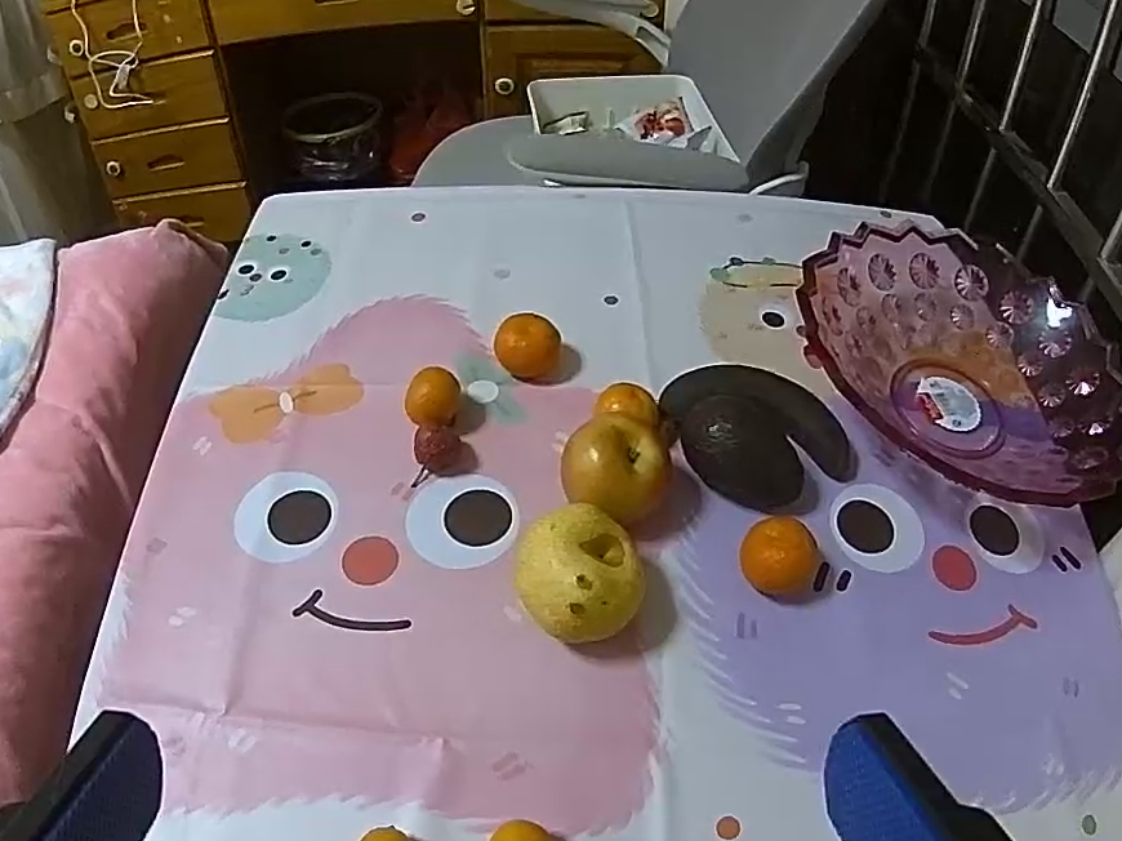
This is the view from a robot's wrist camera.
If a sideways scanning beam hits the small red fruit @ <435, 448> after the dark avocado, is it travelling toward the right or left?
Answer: left
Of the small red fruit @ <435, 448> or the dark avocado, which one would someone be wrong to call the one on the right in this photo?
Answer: the small red fruit
